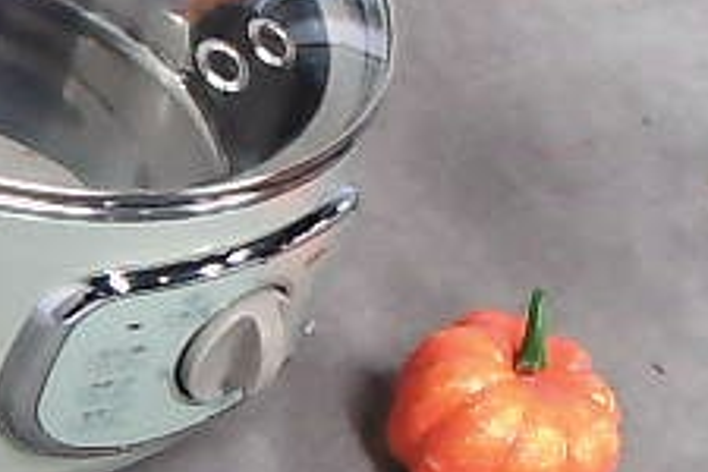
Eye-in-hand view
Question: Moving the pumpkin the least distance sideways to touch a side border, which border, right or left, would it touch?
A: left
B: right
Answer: B

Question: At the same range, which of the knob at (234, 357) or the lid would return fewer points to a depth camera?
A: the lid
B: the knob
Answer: B

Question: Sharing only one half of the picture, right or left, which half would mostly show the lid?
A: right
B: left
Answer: B

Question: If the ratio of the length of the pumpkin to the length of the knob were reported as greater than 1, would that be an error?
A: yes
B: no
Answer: B

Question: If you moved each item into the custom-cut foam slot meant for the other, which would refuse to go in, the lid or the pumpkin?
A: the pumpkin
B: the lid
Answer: B

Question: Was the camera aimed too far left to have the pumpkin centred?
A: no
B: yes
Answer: B

